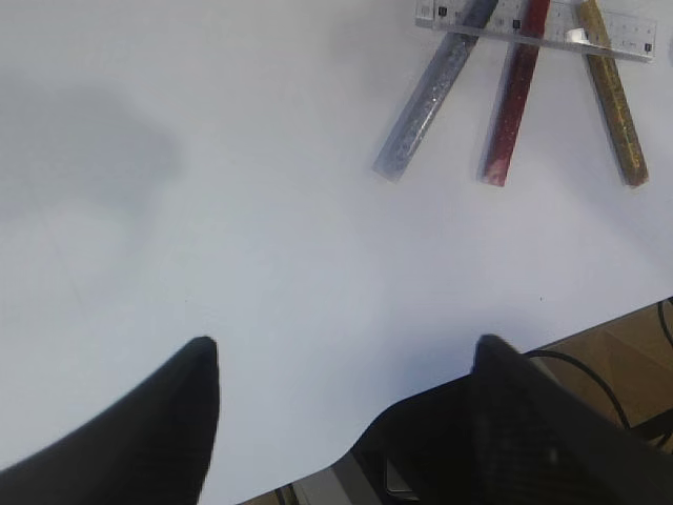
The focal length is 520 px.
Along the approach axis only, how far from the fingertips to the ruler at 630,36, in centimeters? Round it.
roughly 27 cm
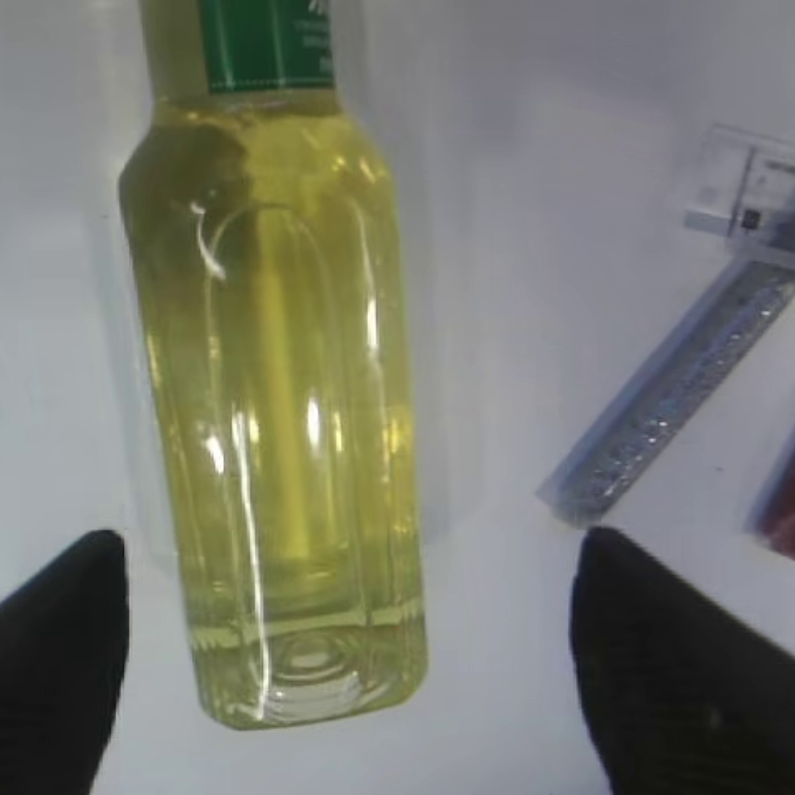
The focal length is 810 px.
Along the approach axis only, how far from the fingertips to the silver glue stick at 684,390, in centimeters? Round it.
roughly 12 cm
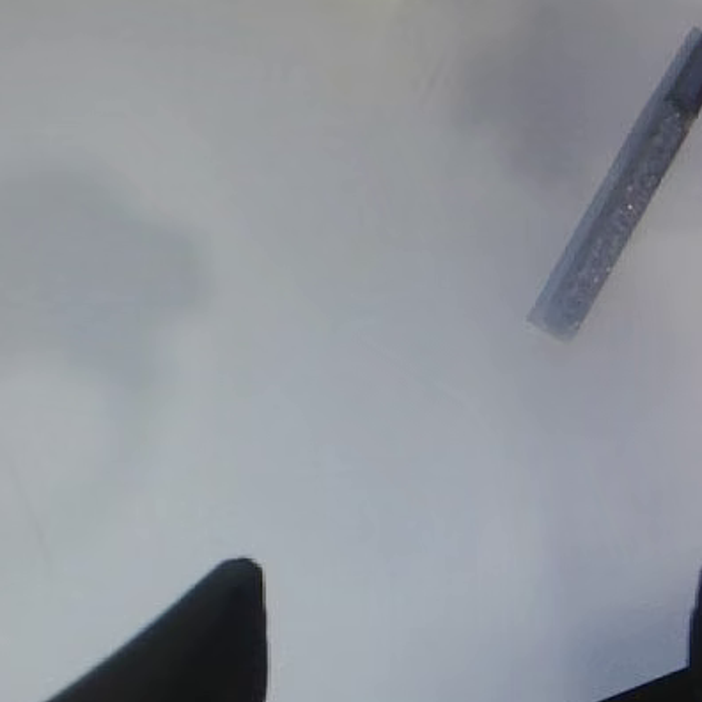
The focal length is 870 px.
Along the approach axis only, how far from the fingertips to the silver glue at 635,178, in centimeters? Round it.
roughly 23 cm
